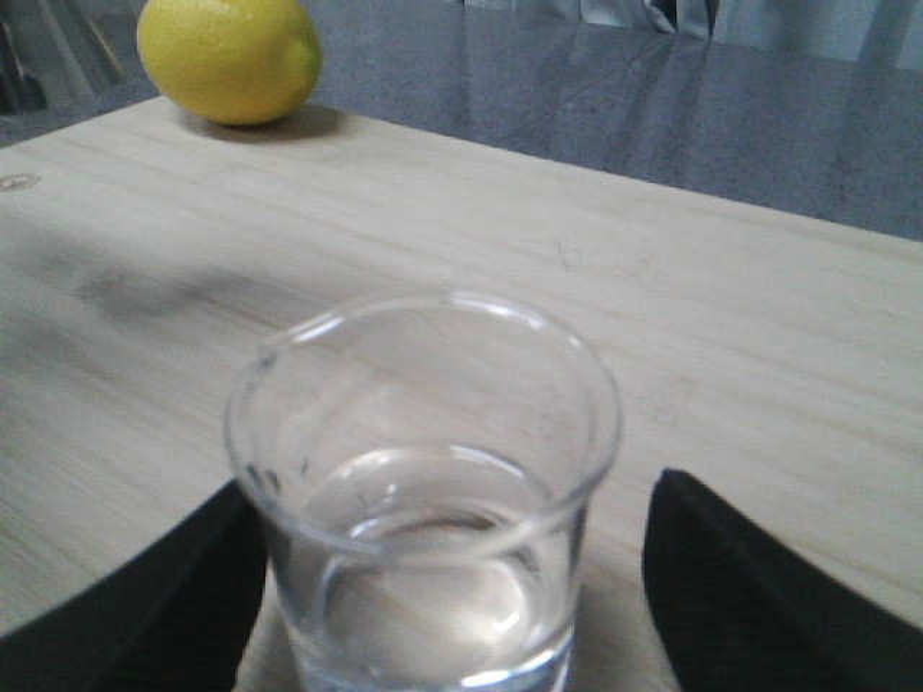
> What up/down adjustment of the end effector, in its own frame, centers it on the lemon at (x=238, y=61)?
up: 7.2 centimetres
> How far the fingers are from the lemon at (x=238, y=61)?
24.8 centimetres
